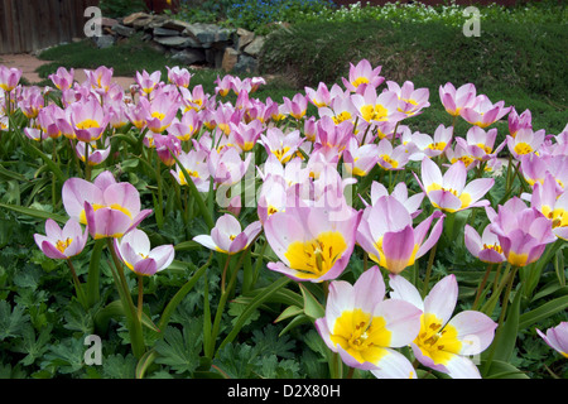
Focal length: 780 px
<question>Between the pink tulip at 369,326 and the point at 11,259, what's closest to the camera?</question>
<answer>pink tulip at 369,326</answer>
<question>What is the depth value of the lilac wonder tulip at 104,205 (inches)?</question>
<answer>23.4</answer>
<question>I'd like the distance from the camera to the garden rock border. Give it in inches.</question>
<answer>187.8</answer>
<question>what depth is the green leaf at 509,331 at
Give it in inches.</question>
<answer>24.3</answer>
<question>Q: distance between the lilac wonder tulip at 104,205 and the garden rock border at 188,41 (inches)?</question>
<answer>169.9</answer>
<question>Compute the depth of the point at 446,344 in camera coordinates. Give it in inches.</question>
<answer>21.4</answer>
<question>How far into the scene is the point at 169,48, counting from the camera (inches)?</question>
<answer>196.6</answer>
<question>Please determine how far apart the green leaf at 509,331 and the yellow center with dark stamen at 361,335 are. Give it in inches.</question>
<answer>6.2</answer>
